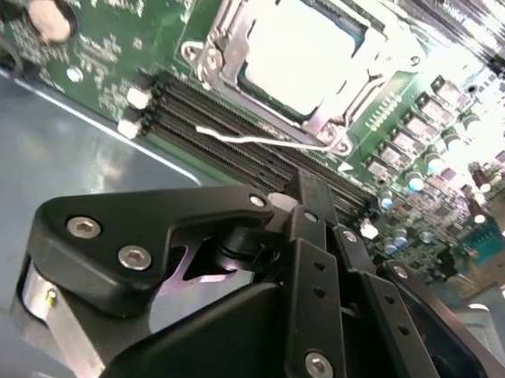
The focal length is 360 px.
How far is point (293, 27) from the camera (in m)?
0.160
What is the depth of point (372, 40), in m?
0.161
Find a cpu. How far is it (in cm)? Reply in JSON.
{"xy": [295, 53], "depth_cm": 16.7}
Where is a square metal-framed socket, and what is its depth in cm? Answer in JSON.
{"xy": [350, 100], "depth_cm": 17.9}
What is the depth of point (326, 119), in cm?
18.6
